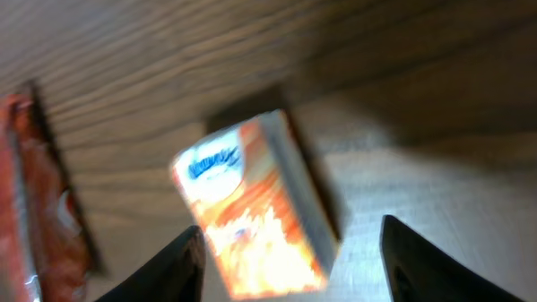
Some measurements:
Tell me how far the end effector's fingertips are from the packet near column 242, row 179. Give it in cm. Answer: 3.0
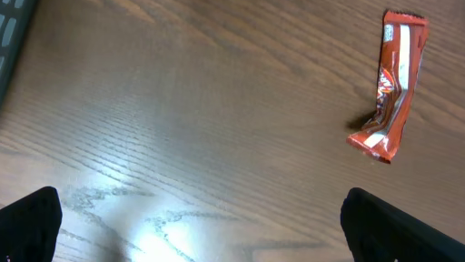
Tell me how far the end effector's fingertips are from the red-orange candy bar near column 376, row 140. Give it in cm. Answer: 29.5
